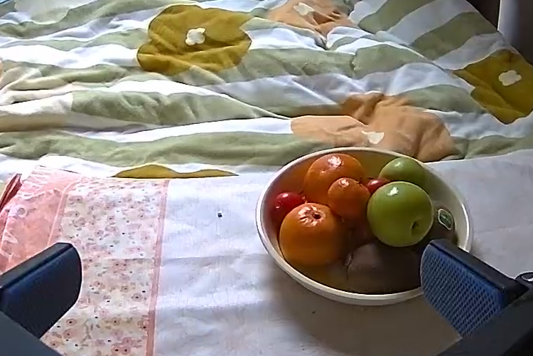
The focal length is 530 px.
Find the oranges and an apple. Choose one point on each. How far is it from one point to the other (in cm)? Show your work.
Oranges: pixel (313, 233), depth ≈ 43.5 cm
Apple: pixel (399, 212), depth ≈ 40.6 cm
Gap across the image ≈ 6.9 cm
Depth gap = 43.5 − 40.6 = 2.9 cm
Straight-line distance = √(gap across the image² + depth gap²) = √(6.9² + 2.9²) = 7.5 cm
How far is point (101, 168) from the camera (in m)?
0.886
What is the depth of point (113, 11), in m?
1.283
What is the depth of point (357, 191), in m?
0.440
